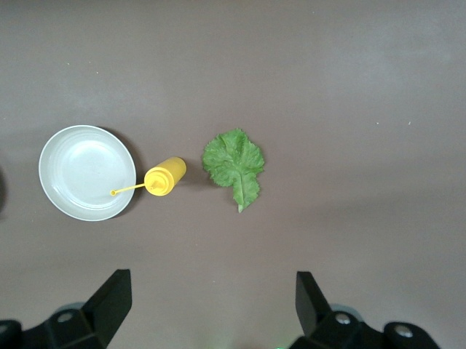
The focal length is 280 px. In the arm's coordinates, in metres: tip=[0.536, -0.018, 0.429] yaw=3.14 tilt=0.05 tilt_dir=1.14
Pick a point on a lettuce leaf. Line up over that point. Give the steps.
Lettuce leaf: at (231, 159)
Where the gripper would land: (231, 173)
Error right in the image ≈ 0.001 m
Error up in the image ≈ 0.028 m
Image right, in the arm's axes = (cos(yaw), sin(yaw)) = (cos(3.14), sin(3.14)) = (-1.000, 0.002)
Image up, in the arm's axes = (-sin(yaw), cos(yaw)) = (-0.002, -1.000)
Move = error right * image right + error up * image up = 0.001 * (-1.000, 0.002) + 0.028 * (-0.002, -1.000) = (-0.001, -0.028) m
Goal = tip + move = (0.536, -0.018) + (-0.001, -0.028) = (0.535, -0.046) m
Length of the move = sqrt((-0.001)^2 + (-0.028)^2) = 0.028 m
Already lined up (within 0.02 m)? 0.028 >= 0.02, so no
